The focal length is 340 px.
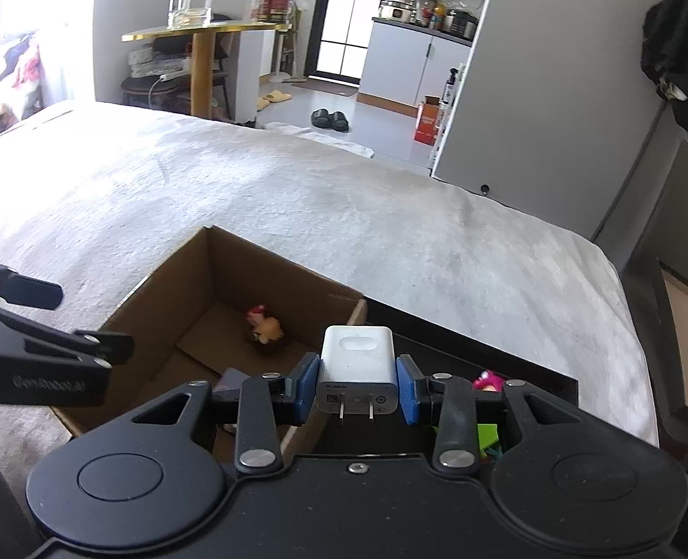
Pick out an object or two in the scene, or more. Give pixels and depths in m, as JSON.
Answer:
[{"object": "open brown cardboard box", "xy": [331, 293], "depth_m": 0.263}, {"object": "white rectangular plastic wall charger", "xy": [357, 366], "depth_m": 0.132}, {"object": "green block", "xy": [488, 434], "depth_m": 0.220}, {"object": "shallow black tray", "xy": [531, 366], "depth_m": 0.309}]

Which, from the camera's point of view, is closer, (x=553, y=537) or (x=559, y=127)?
(x=553, y=537)

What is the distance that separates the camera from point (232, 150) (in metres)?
0.631

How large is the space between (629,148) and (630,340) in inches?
51.94

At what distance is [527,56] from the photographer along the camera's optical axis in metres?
1.054

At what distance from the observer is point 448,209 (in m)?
0.588

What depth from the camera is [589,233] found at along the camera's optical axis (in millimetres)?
1435

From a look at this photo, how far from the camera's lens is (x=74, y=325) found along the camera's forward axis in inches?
11.29

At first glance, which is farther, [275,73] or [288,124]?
[275,73]

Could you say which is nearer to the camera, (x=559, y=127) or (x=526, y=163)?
(x=559, y=127)

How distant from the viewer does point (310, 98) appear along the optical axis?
8.135ft

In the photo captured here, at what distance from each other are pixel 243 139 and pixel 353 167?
25.6 centimetres

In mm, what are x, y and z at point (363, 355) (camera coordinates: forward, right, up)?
(138, 8, -31)

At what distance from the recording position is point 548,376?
307mm

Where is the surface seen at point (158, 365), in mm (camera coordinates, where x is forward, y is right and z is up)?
(271, -171, -78)

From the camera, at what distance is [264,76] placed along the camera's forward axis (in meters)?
2.677

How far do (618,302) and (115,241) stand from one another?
813 mm

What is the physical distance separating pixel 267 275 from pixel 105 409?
0.602 ft
